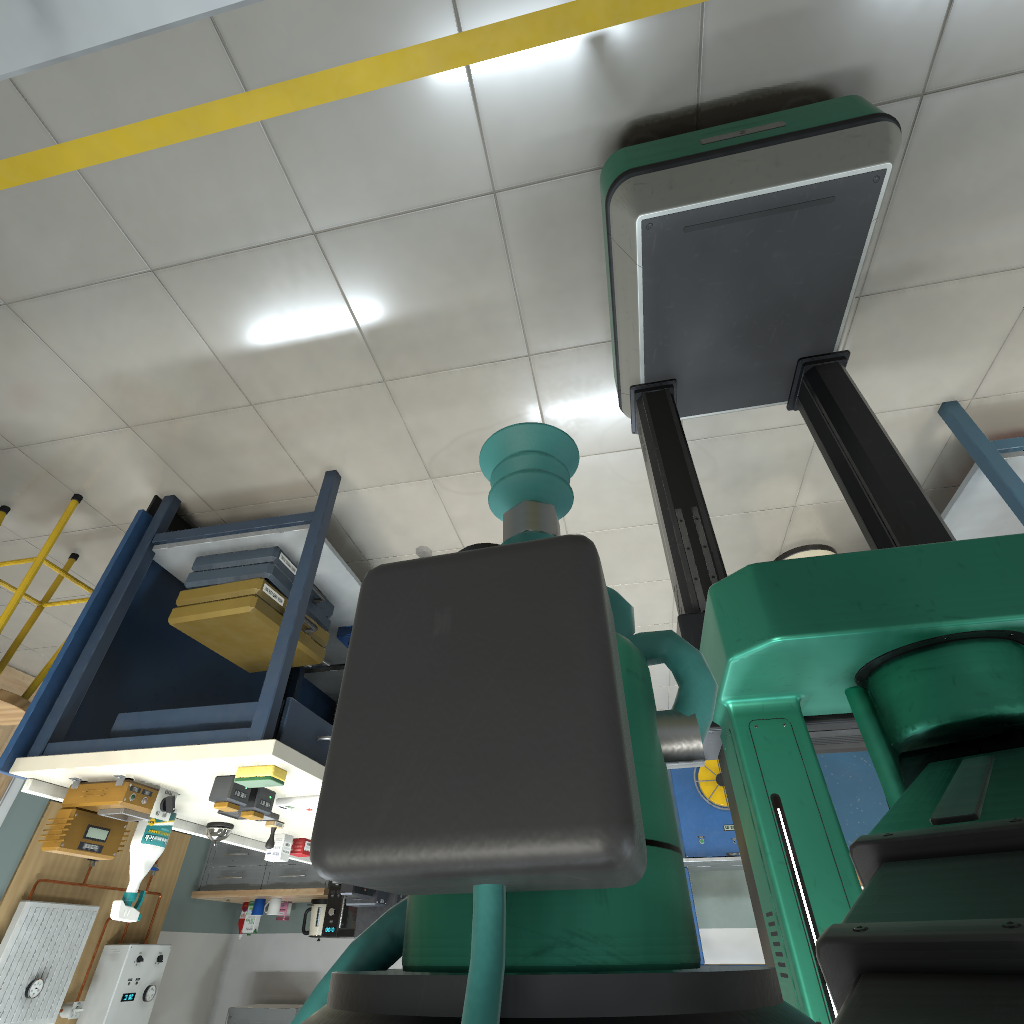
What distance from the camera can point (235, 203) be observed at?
113.0cm

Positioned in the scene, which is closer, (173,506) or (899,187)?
(899,187)

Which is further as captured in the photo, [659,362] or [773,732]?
[659,362]

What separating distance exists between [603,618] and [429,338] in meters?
1.415

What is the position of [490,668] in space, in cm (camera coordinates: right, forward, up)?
(-0.2, 5.8, -1.7)

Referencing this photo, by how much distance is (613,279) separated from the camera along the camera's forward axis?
1.078m

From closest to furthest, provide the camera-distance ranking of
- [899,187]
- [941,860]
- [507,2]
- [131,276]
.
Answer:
1. [941,860]
2. [507,2]
3. [899,187]
4. [131,276]

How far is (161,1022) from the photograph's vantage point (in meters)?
3.525

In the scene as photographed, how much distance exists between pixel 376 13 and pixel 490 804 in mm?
1231

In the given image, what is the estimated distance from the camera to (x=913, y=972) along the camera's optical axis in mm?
181

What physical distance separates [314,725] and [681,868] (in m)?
1.533

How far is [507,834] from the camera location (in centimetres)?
4.8

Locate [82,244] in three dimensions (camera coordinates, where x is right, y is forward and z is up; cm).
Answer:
(-94.9, 119.4, 59.1)

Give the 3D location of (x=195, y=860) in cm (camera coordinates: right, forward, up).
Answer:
(-231.9, 396.3, -255.4)

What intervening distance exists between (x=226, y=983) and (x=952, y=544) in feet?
18.115

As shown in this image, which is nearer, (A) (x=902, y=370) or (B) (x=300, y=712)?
(B) (x=300, y=712)

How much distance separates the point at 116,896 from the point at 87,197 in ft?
13.246

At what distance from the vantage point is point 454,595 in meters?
0.065

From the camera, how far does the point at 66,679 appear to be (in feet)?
4.783

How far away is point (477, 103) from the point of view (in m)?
0.999

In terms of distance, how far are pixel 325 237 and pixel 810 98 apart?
0.990 metres

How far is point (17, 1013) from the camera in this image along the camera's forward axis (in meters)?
2.663

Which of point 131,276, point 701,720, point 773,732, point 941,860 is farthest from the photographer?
point 131,276
